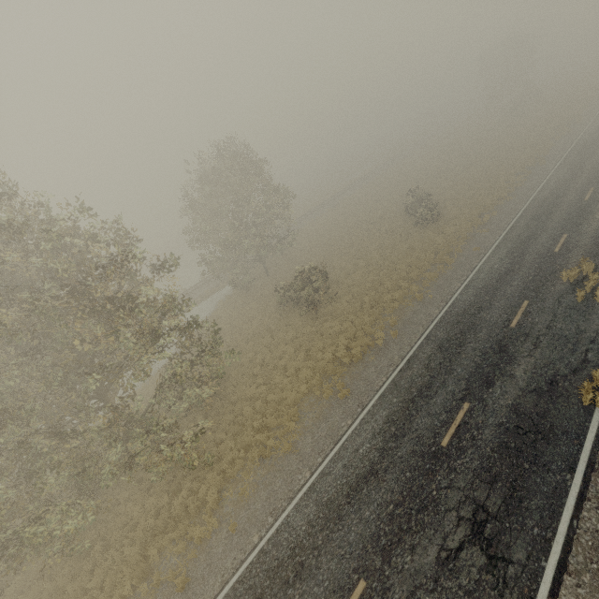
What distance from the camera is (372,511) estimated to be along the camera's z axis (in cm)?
1055

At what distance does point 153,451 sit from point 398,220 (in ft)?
99.9

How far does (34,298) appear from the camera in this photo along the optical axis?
972 cm

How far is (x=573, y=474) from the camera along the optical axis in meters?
9.38

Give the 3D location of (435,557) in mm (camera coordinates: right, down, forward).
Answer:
(4064, 7695, 8938)

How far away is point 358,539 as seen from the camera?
10.0 metres

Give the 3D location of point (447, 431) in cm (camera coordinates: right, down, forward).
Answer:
(585, 522, 1181)

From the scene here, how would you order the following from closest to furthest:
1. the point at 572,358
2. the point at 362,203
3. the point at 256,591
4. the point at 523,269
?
1. the point at 256,591
2. the point at 572,358
3. the point at 523,269
4. the point at 362,203

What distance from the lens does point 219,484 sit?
1401cm

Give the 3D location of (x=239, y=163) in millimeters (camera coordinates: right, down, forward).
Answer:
(-5140, -11595, 25500)

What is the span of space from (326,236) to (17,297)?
30.6 metres

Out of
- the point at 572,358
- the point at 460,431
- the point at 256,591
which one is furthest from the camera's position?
the point at 572,358

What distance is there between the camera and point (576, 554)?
809 centimetres

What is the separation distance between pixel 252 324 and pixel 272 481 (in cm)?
1441

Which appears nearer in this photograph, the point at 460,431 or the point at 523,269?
the point at 460,431

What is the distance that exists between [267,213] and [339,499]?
81.8 ft

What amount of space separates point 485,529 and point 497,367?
660cm

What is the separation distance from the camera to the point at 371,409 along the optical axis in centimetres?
1416

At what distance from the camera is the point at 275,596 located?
31.7 ft

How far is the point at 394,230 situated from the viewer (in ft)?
102

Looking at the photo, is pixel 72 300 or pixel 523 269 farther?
pixel 523 269

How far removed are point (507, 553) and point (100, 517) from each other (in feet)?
58.0
